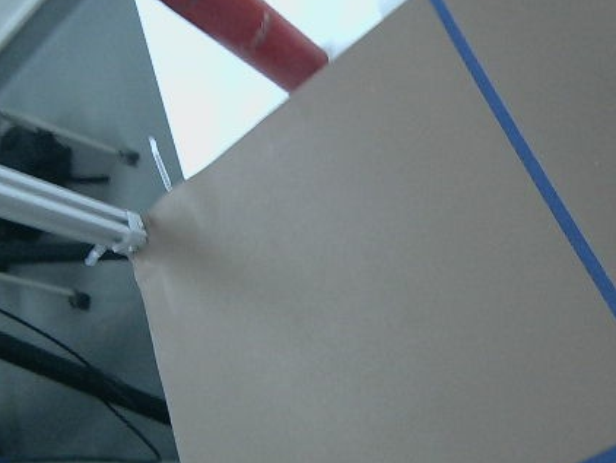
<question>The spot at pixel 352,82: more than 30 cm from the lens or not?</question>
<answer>Yes</answer>
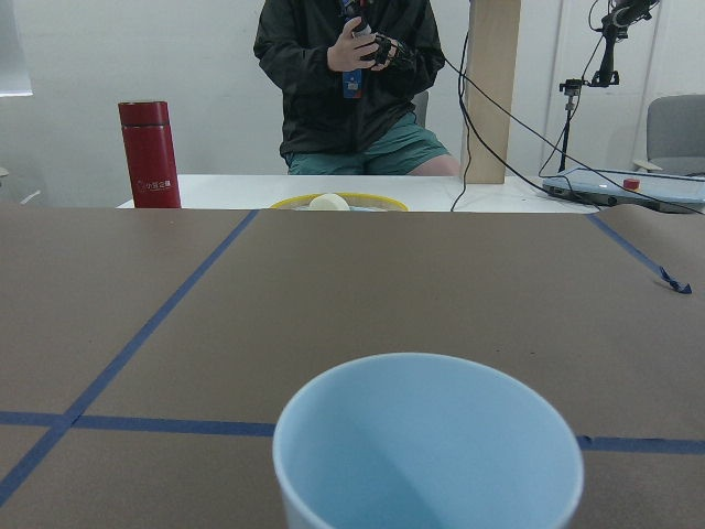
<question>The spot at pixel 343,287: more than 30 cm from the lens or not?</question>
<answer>Yes</answer>
